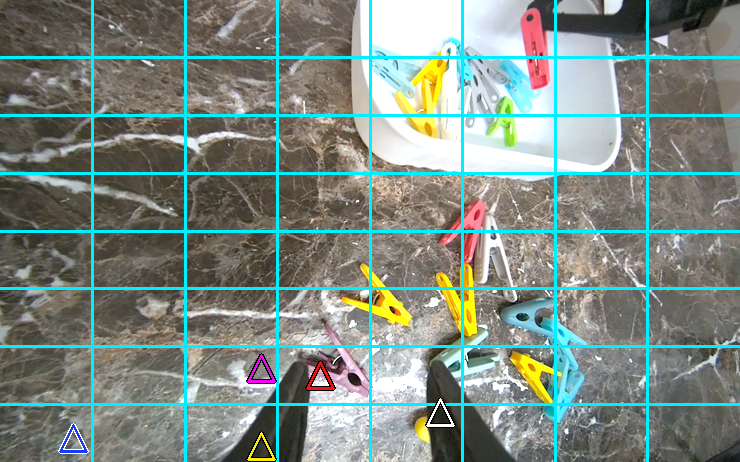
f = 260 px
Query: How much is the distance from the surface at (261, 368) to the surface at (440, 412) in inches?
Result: 5.5
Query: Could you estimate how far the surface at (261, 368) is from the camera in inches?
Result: 6.9
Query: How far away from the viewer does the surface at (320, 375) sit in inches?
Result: 7.0
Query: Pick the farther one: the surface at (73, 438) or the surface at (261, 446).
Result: surface at (73, 438)
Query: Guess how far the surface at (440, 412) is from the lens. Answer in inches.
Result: 3.1
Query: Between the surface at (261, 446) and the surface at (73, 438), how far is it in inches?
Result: 6.7
